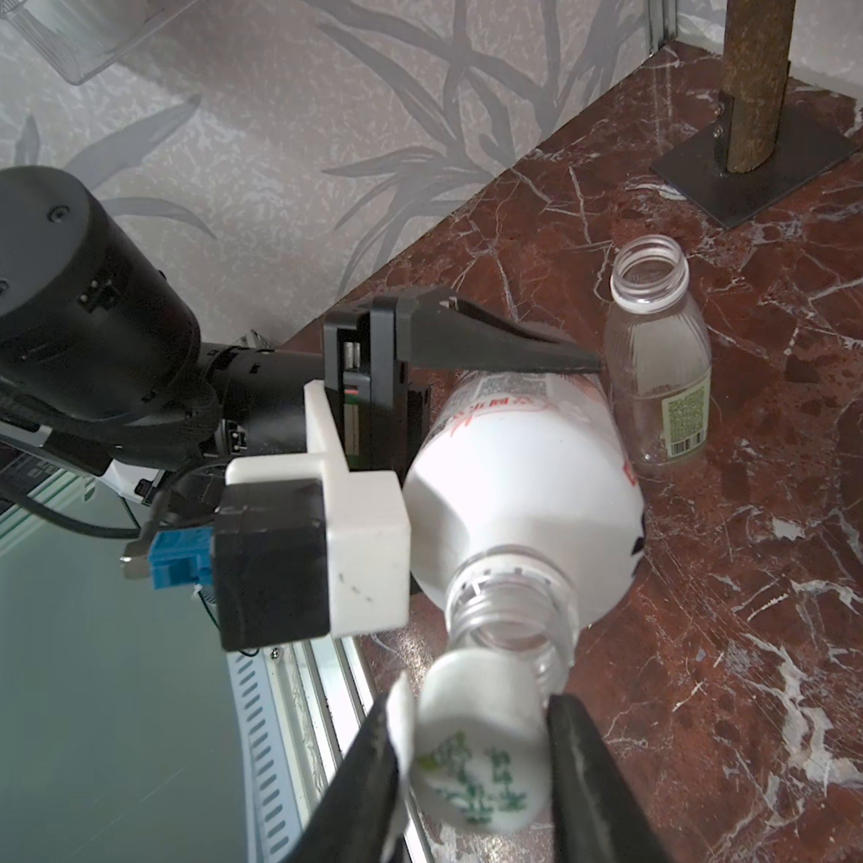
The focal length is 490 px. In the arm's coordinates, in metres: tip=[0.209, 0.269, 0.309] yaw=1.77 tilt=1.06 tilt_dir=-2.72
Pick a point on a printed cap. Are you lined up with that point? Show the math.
Printed cap: pixel (473, 720)
Going straight down, the gripper lands at: (477, 713)
Offset right in the image ≈ 0.005 m
Offset up in the image ≈ -0.002 m
Image right, in the arm's axes = (cos(yaw), sin(yaw)) = (cos(1.77), sin(1.77)) = (-0.198, 0.980)
Image up, in the arm's axes = (-sin(yaw), cos(yaw)) = (-0.980, -0.198)
Move = offset right × image right + offset up × image up = 0.005 × (-0.198, 0.980) + (-0.002) × (-0.980, -0.198) = (0.001, 0.005) m
New position = tip + move = (0.209, 0.269) + (0.001, 0.005) = (0.210, 0.274) m
Distance to move = √(0.001² + 0.005²) = 0.005 m
Lined up (within 0.02 m)? 0.005 < 0.02, so yes
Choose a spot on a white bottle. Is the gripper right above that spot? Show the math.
White bottle: pixel (525, 485)
Going straight down, the gripper lands at: (477, 713)
Offset right in the image ≈ 0.008 m
Offset up in the image ≈ 0.050 m
Image right, in the arm's axes = (cos(yaw), sin(yaw)) = (cos(1.77), sin(1.77)) = (-0.198, 0.980)
Image up, in the arm's axes = (-sin(yaw), cos(yaw)) = (-0.980, -0.198)
Move = offset right × image right + offset up × image up = 0.008 × (-0.198, 0.980) + 0.050 × (-0.980, -0.198) = (-0.051, -0.002) m
New position = tip + move = (0.209, 0.269) + (-0.051, -0.002) = (0.158, 0.267) m
Distance to move = √((-0.051)² + (-0.002)²) = 0.051 m
Lined up (within 0.02 m)? 0.051 ≥ 0.02, so no
